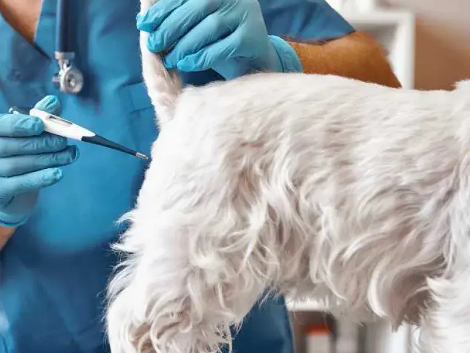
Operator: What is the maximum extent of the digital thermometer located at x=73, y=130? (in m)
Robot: 0.128 m
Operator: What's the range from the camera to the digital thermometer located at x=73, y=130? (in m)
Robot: 0.743 m
